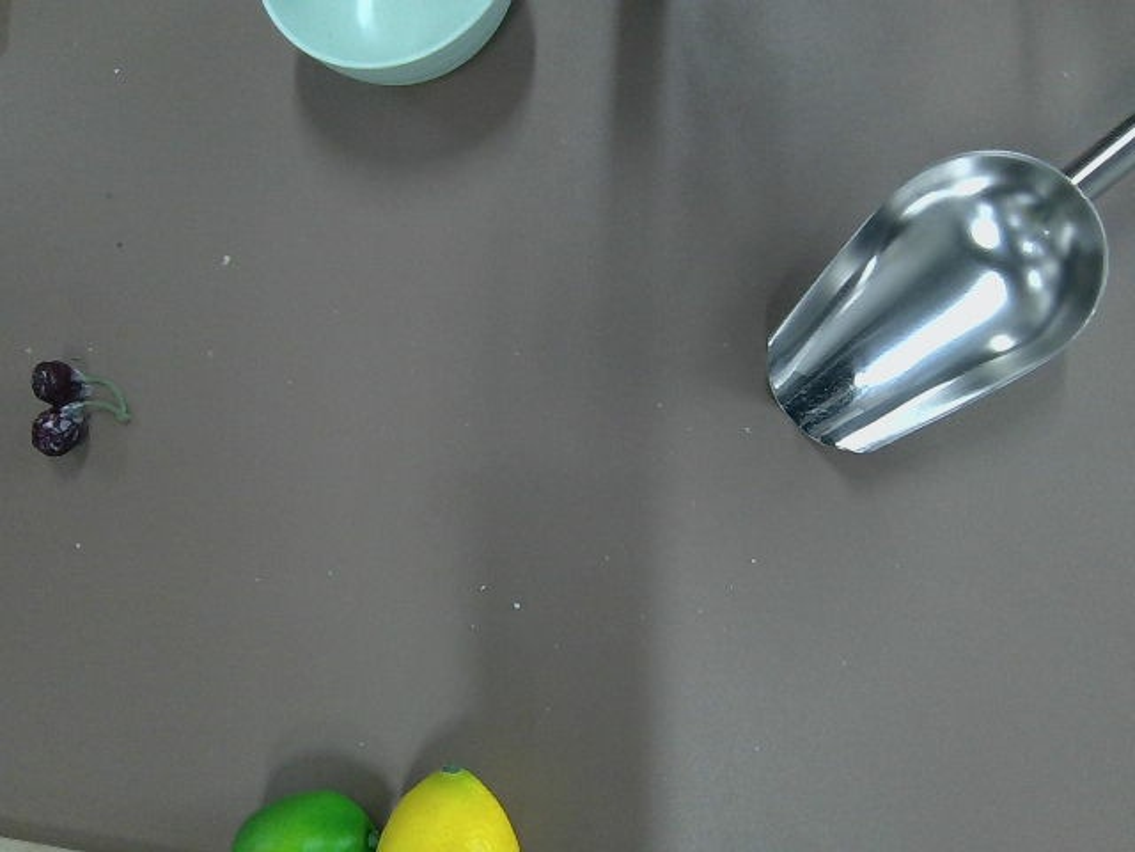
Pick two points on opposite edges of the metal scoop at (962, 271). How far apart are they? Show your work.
Real size ≈ 9.7 cm
Edges: (911, 180), (1020, 375)
Apparent size = √((1020 - 911)² + (375 - 180)²) = 223 px
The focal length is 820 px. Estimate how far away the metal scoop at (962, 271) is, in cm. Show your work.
Depth = focal length × real size / apparent size = 820 × 9.7 / 223 = 35.7 cm
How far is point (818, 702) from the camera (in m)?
0.381
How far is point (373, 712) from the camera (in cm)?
41.6
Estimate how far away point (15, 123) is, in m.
0.483
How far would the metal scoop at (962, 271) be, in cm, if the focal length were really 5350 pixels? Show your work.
Depth = focal length × real size / apparent size = 5350 × 9.7 / 223 = 232.7 cm
